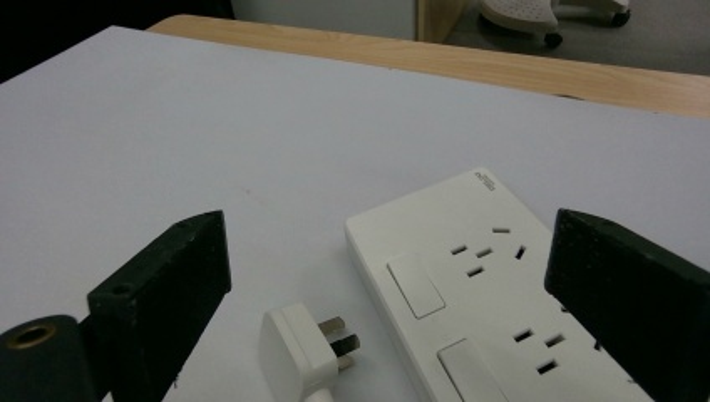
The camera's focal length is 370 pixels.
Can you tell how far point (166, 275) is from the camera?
6.8 cm
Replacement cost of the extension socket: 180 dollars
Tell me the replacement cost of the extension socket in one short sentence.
The replacement cost is 180 dollars.
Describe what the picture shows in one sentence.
Two dark gripper fingers frame a white power strip with switches and a white plug lying beside it on a pale tabletop.
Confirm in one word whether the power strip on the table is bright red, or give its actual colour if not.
White
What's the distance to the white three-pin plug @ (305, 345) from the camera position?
13.2 cm
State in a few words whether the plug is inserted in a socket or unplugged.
Unplugged, lying on the table
